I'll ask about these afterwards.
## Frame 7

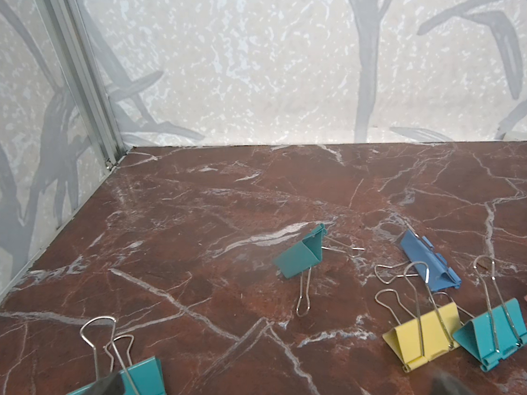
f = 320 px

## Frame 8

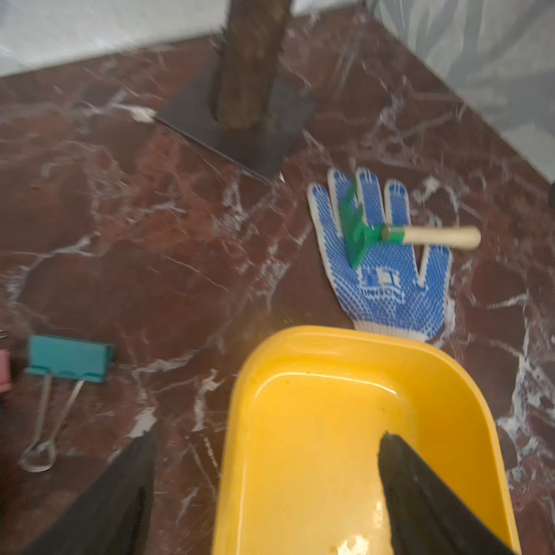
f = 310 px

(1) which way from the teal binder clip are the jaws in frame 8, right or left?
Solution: right
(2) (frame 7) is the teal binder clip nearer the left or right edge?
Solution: right
